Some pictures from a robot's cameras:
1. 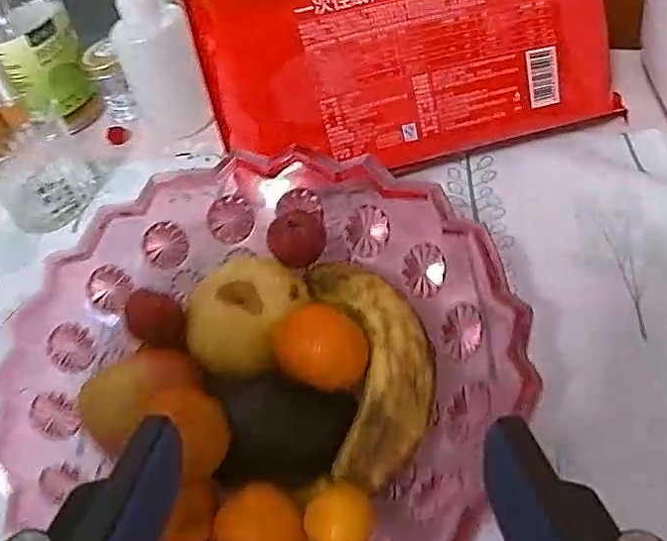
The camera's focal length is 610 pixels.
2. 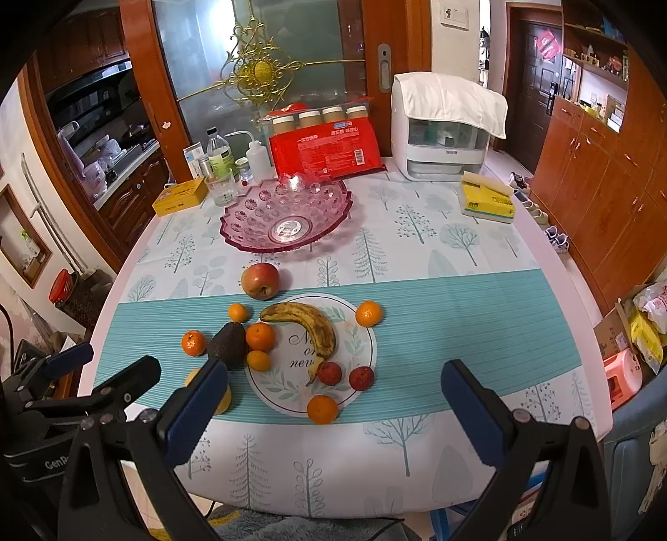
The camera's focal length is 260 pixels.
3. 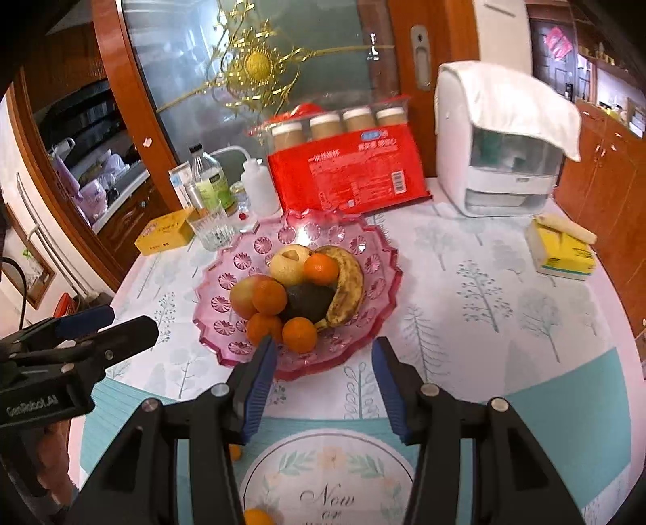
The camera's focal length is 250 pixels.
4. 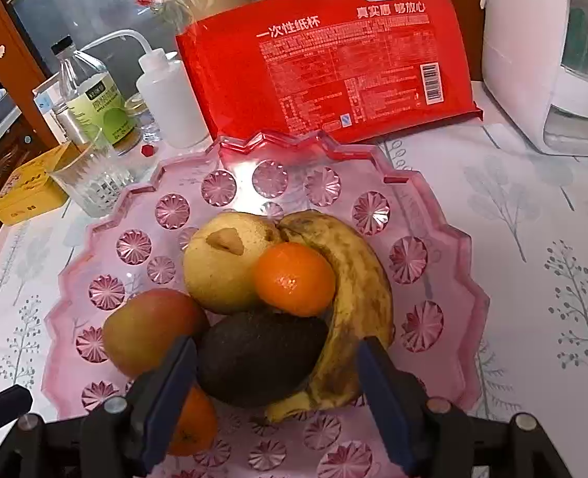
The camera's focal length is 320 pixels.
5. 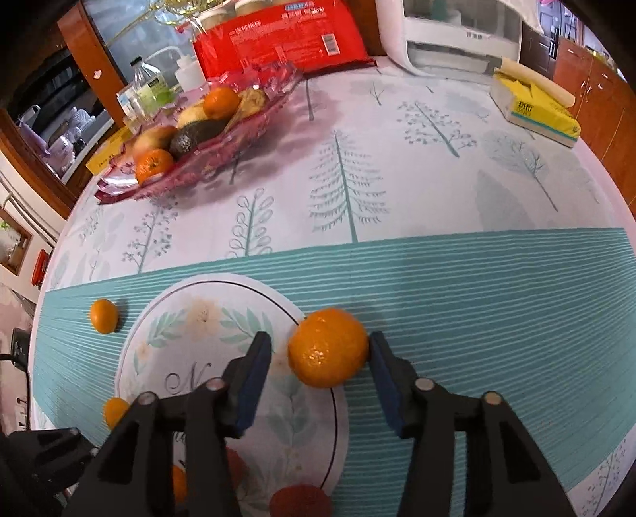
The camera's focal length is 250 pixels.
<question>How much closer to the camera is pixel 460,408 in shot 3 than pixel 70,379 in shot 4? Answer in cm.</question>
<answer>8.9 cm</answer>
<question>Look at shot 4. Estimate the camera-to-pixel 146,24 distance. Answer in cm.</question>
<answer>approximately 36.5 cm</answer>
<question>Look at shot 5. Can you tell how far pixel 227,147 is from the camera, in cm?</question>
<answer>approximately 16.4 cm</answer>
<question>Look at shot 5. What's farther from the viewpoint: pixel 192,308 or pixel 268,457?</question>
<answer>pixel 192,308</answer>
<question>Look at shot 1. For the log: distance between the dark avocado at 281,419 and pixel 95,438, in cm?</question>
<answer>approximately 9.4 cm</answer>
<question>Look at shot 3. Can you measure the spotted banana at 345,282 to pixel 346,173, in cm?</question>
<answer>approximately 21.1 cm</answer>
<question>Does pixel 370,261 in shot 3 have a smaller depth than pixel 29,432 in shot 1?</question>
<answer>no</answer>
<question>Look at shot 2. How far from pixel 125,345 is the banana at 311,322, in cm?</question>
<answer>approximately 41.9 cm</answer>
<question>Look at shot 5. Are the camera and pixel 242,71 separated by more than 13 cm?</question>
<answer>yes</answer>
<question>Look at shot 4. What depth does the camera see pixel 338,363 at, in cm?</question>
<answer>approximately 15.7 cm</answer>
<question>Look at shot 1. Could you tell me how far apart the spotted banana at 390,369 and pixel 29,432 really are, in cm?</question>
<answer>approximately 19.1 cm</answer>
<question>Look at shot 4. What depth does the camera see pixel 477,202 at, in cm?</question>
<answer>approximately 25.4 cm</answer>
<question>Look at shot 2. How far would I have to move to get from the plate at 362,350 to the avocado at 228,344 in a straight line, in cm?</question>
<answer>approximately 19.9 cm</answer>
